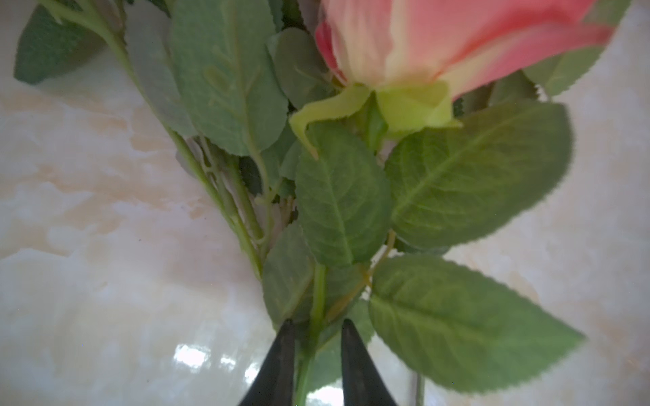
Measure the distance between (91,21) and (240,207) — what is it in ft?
0.257

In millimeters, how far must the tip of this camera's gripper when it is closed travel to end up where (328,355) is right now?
11

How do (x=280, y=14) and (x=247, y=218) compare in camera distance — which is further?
(x=247, y=218)

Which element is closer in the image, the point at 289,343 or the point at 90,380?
the point at 289,343

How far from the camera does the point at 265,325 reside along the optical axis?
0.378 feet

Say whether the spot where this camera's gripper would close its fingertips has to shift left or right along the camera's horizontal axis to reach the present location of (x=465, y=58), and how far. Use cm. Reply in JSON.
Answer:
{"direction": "right", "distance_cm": 3.6}

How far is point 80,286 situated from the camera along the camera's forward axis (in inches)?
4.04

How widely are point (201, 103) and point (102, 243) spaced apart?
0.278ft

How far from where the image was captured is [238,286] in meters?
0.112

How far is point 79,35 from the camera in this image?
0.296ft

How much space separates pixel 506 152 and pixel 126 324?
0.162 m

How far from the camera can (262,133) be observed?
77mm

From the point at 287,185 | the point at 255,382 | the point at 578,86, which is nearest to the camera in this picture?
the point at 255,382

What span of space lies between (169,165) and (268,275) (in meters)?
0.066

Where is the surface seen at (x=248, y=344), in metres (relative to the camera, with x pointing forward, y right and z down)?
(0.114, -0.034, 0.067)

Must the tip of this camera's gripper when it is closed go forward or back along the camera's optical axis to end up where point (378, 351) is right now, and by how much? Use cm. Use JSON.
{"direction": "forward", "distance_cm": 3.1}

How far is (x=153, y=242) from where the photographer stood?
0.348 ft

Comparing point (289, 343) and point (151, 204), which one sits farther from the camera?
point (151, 204)

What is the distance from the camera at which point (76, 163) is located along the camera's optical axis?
10.0 centimetres

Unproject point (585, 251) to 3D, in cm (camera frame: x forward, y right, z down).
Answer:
(14.1, 16.7, 2.8)

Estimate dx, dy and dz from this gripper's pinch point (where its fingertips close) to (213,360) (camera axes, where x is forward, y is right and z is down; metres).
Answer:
(0.018, -0.050, 0.022)

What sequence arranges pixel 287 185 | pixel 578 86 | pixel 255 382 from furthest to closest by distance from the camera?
pixel 578 86 > pixel 287 185 > pixel 255 382

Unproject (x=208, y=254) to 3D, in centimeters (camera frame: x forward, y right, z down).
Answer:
(11.0, -5.2, 2.3)

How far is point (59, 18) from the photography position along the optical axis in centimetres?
7.8

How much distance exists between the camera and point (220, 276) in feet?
0.364

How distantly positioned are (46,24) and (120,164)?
54 mm

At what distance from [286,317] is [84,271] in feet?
0.310
